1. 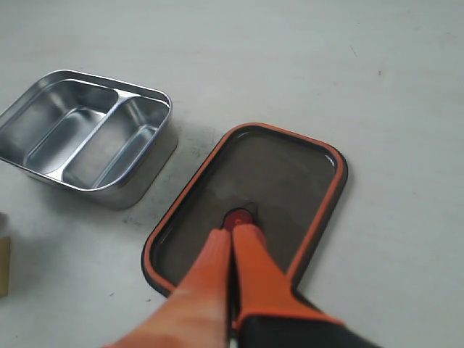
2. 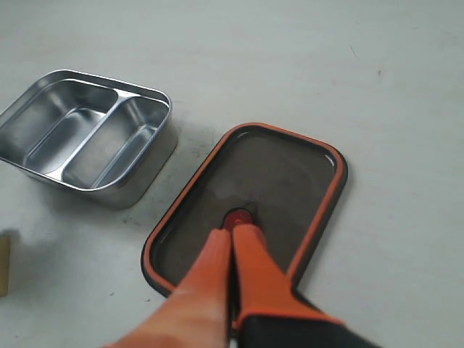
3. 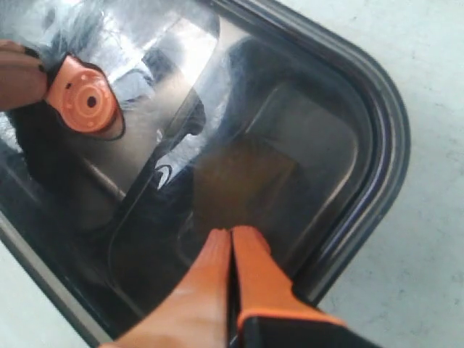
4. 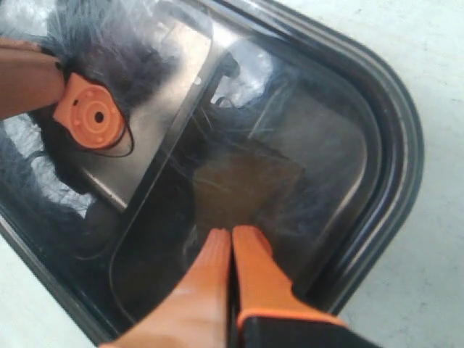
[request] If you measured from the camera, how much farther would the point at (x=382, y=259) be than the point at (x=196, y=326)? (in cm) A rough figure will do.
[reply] Around 9 cm deeper.
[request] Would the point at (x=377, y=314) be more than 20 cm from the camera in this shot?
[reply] no
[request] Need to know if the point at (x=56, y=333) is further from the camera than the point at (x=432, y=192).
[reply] yes
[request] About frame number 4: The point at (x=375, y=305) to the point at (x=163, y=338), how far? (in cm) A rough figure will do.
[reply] It's about 13 cm.
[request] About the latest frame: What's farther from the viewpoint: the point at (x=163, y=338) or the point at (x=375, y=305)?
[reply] That would be the point at (x=375, y=305).
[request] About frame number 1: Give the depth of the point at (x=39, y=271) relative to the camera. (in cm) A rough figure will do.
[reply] Close to 38 cm.
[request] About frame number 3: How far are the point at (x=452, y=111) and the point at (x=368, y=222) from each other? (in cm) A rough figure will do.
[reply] Roughly 8 cm in a straight line.
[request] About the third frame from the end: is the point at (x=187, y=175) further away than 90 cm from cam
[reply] no
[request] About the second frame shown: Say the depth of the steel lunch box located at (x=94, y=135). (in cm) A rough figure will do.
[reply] 43 cm or so.
